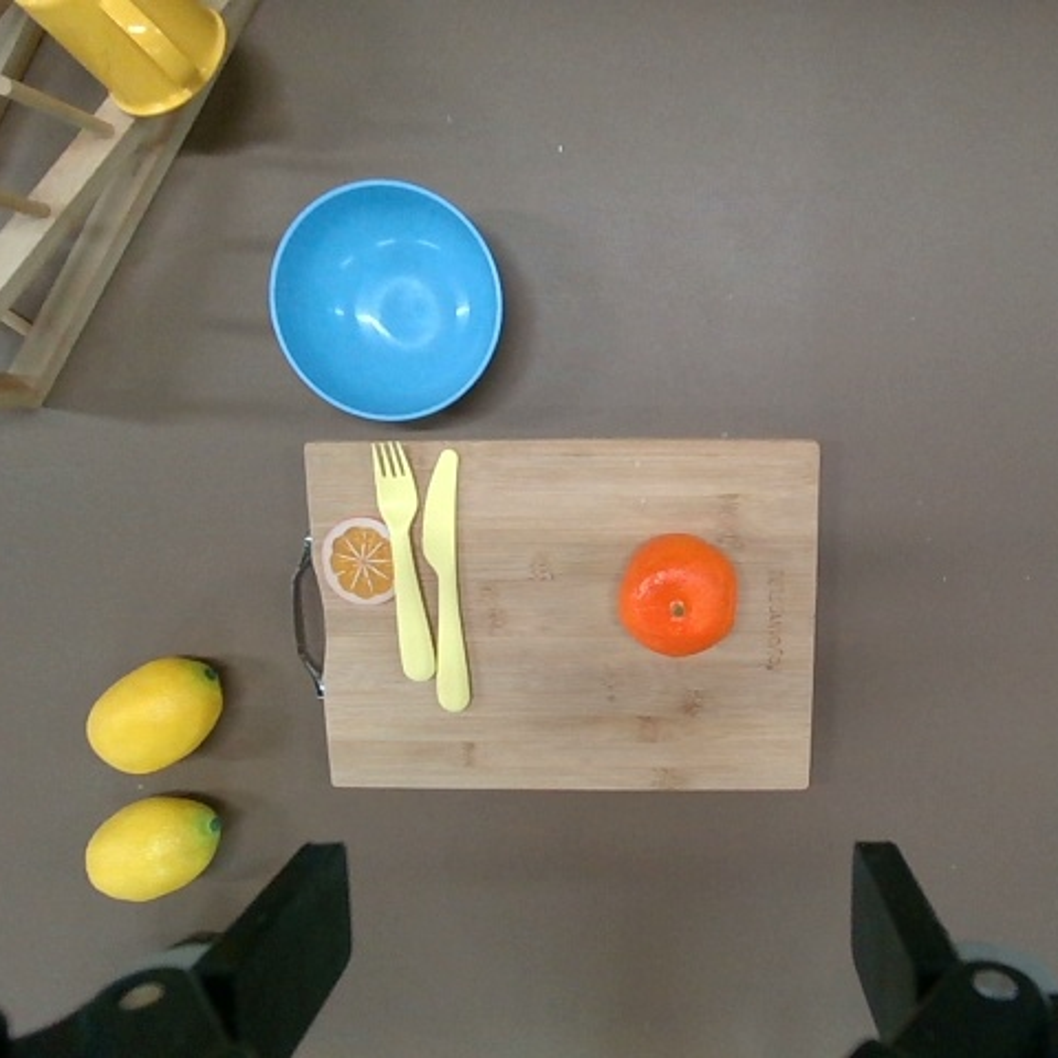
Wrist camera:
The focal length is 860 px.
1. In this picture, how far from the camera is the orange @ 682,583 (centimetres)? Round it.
50
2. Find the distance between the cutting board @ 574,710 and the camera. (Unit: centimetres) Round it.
58
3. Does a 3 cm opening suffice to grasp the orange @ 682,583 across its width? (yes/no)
no
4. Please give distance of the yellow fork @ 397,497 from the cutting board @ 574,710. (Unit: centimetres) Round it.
18
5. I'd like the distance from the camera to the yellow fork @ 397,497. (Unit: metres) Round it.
0.55
